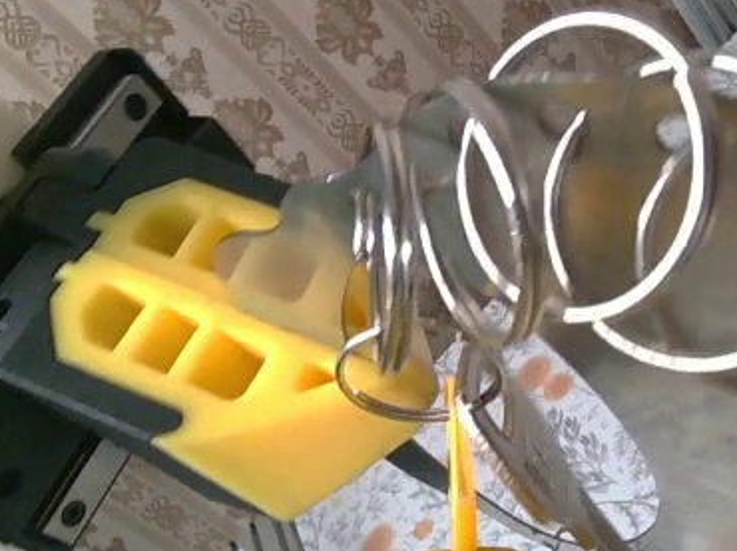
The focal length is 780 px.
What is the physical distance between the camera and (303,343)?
0.418ft

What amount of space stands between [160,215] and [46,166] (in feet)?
0.096

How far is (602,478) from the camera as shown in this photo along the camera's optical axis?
1.766ft

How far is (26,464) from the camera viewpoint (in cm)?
16.3

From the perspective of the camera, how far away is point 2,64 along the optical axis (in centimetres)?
70.3

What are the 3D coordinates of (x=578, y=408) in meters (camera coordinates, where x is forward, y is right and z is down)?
(0.604, 0.167, 0.106)

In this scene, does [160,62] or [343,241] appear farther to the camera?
[160,62]

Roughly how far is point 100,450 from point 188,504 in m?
0.711

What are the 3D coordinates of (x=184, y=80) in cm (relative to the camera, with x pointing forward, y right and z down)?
(74.4, -16.8, -18.0)

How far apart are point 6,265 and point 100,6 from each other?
0.627 meters

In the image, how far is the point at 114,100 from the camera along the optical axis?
7.03 inches

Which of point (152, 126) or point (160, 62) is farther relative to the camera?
point (160, 62)

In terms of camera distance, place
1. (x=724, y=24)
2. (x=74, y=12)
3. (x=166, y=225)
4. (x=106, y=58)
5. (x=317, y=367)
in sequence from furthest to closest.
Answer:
(x=724, y=24), (x=74, y=12), (x=106, y=58), (x=166, y=225), (x=317, y=367)

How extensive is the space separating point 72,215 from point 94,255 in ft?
0.037

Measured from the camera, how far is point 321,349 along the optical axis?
12.7cm

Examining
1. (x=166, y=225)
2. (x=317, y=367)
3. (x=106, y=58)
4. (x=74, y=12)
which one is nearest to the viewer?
(x=317, y=367)

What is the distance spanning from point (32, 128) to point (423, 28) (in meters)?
0.665

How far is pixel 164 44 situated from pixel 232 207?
0.641m

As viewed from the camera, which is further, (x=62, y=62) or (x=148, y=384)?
(x=62, y=62)

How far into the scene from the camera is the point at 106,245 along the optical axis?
0.143 m

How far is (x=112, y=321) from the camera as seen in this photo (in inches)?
5.49

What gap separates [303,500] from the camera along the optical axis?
137mm

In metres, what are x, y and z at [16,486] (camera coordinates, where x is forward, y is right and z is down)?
(0.162, -0.070, 0.042)
